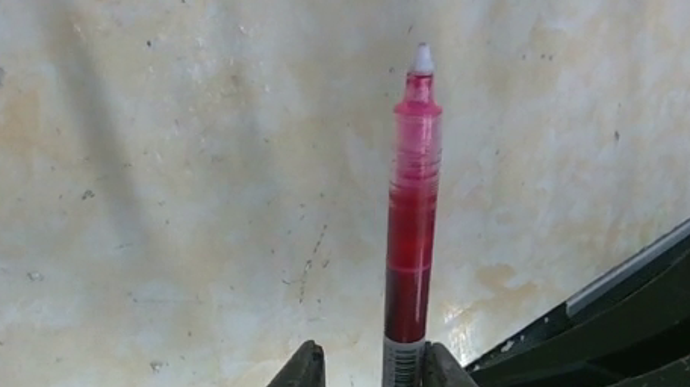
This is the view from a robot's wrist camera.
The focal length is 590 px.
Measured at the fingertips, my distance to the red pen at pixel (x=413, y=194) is 0.05 m.
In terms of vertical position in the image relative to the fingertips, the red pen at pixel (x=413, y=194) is further up.
